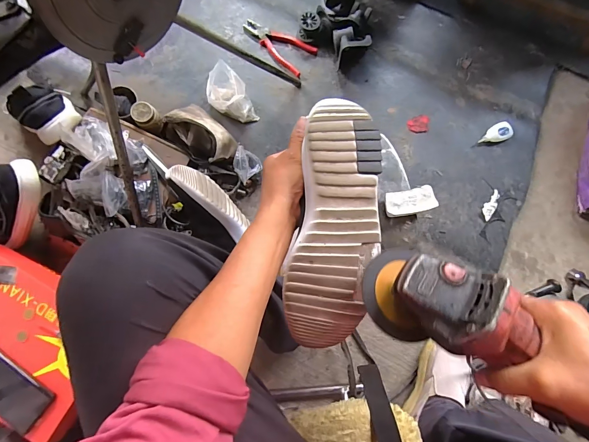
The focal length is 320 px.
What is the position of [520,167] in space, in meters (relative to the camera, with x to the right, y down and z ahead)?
(0.546, -0.128, 0.766)

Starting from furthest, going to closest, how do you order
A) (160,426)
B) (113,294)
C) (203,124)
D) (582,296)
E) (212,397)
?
1. (582,296)
2. (203,124)
3. (113,294)
4. (212,397)
5. (160,426)

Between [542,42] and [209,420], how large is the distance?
106.4 cm

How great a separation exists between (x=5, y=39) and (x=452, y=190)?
2.648ft

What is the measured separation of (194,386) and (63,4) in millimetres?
355

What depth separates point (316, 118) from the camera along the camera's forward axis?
0.352 meters

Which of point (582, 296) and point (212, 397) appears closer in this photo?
point (212, 397)

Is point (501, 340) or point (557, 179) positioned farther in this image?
point (557, 179)

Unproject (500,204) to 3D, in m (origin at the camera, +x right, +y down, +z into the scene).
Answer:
(0.485, -0.039, 0.747)

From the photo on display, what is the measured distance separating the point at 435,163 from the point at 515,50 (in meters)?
0.346

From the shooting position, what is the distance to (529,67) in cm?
78.2

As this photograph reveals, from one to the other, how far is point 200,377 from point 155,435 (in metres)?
0.045

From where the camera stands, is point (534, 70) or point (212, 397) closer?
point (212, 397)

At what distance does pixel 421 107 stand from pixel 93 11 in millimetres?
675

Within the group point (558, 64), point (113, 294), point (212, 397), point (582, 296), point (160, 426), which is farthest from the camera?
point (558, 64)

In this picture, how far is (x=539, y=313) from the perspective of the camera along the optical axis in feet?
0.880

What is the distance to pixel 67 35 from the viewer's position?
1.017ft

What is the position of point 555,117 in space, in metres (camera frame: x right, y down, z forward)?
(0.641, -0.254, 0.780)

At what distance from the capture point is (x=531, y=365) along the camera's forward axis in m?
0.254

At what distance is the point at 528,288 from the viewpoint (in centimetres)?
74.4

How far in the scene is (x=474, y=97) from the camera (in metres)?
0.782

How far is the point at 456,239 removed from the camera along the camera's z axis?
73.6cm

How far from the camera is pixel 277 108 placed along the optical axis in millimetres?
738
